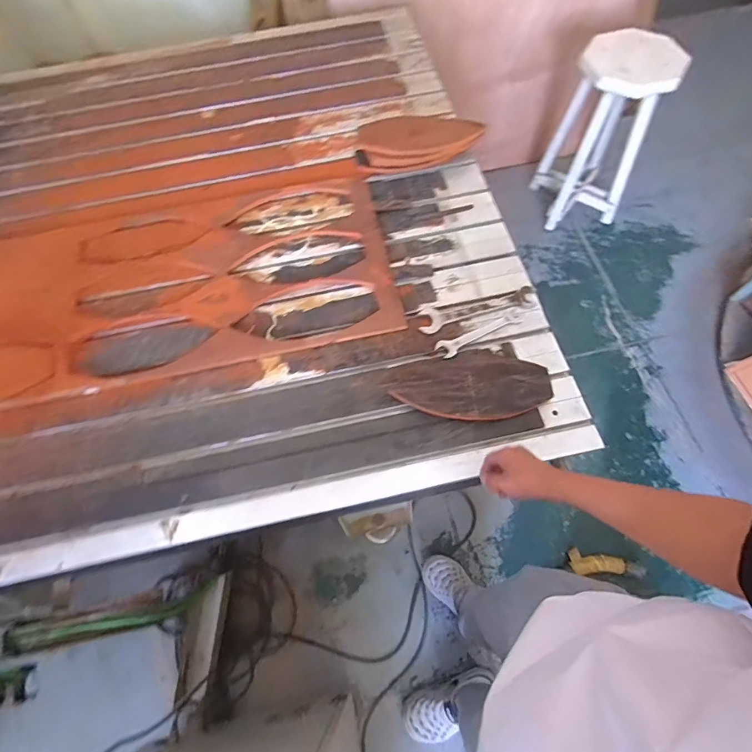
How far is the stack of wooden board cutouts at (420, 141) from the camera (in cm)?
100.5
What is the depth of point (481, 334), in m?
0.84
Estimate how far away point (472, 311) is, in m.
0.87
